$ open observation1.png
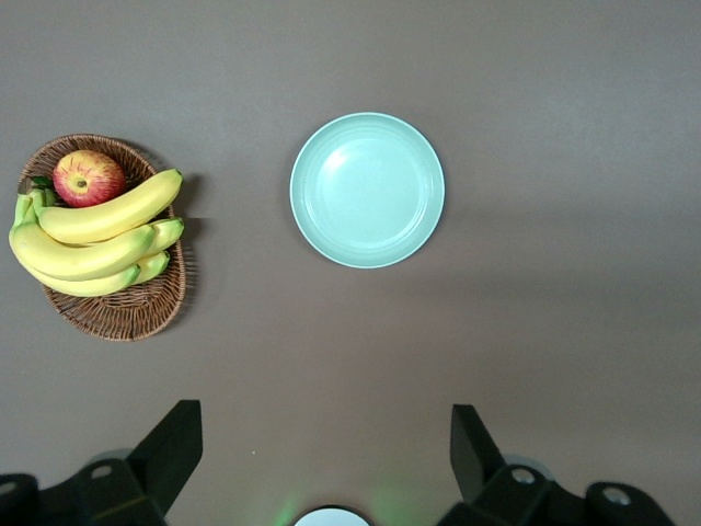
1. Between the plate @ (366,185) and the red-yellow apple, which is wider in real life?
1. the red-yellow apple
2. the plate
2
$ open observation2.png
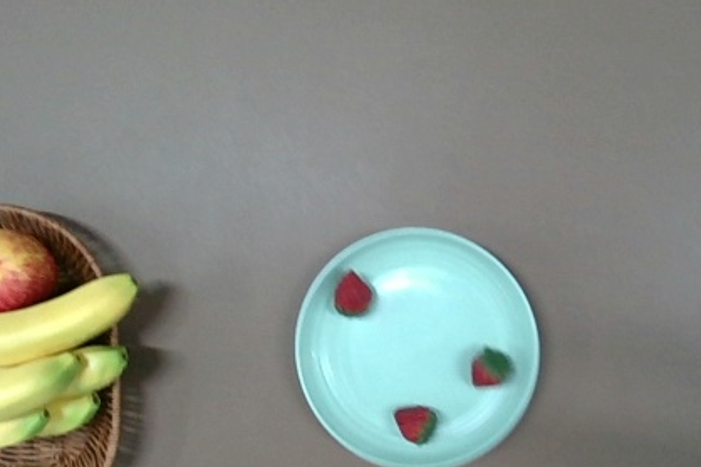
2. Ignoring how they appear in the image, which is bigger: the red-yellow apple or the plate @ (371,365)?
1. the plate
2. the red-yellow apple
1
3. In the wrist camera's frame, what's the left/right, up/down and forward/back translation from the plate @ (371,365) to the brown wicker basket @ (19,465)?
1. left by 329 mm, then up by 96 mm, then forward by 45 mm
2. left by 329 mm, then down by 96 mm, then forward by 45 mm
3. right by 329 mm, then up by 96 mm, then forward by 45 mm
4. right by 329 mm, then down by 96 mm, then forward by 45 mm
2
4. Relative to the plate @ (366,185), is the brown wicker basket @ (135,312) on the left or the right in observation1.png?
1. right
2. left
2
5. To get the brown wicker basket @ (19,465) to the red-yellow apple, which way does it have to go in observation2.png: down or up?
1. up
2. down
1
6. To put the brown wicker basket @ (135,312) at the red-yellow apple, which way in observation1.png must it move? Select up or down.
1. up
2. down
1
